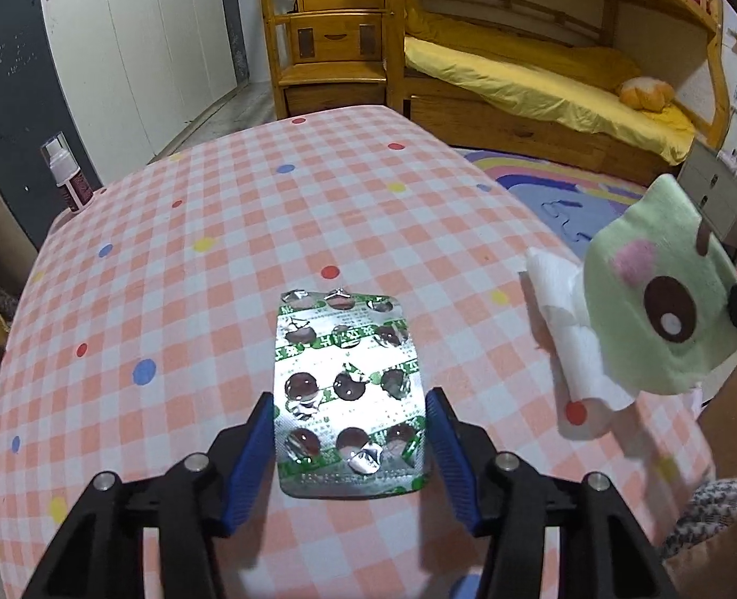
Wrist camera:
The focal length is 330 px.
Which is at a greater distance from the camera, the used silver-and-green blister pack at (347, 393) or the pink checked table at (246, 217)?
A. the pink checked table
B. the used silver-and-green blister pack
A
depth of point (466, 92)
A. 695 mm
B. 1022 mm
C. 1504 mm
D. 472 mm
B
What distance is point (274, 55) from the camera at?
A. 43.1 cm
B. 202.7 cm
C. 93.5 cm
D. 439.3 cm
C
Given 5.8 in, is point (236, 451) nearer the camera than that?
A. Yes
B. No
A
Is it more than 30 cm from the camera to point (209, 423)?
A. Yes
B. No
B
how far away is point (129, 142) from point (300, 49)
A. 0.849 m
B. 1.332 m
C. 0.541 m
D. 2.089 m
A
